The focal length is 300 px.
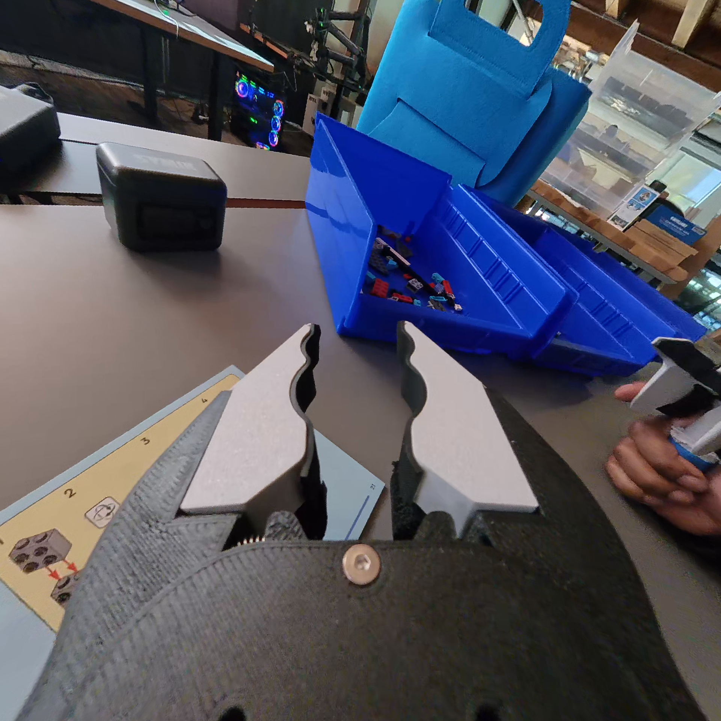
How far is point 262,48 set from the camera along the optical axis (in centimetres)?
280.1

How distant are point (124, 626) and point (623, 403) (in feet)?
1.82

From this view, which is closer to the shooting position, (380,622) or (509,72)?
(380,622)

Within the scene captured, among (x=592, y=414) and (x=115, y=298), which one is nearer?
(x=115, y=298)

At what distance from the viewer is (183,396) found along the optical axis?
17.4cm

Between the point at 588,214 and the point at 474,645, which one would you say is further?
the point at 588,214

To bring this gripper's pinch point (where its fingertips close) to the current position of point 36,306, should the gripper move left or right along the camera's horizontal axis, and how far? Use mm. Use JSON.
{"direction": "left", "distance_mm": 187}

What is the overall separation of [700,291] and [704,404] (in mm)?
2141

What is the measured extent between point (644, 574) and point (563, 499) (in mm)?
276

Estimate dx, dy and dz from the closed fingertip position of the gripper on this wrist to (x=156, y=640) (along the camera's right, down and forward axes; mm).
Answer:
(-29, 56, -110)

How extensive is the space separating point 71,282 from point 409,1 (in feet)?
2.01

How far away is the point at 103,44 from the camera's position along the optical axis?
7.612ft

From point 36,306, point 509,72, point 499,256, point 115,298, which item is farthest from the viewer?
point 509,72

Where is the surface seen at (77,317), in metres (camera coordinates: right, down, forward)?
(-0.168, -0.026, 0.180)

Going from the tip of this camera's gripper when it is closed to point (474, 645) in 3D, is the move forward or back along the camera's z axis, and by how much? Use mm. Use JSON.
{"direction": "back", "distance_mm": 110}

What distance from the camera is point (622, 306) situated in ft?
1.43

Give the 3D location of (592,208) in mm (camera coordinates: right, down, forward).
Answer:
(1024, -670, 1334)

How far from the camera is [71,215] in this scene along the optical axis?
23.1cm

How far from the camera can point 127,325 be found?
0.19 meters

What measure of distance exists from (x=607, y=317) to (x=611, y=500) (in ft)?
0.96

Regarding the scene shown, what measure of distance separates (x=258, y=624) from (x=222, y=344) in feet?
0.63

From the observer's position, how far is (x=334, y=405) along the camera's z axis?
0.707 ft

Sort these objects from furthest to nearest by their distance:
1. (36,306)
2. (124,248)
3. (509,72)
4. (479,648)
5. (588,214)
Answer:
(588,214)
(509,72)
(124,248)
(36,306)
(479,648)

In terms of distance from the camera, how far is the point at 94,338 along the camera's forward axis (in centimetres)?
17.6

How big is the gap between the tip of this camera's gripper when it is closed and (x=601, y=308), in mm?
479

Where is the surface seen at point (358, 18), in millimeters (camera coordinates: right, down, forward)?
(-23, -3216, 2842)

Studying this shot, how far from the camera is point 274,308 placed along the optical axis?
25.7 cm
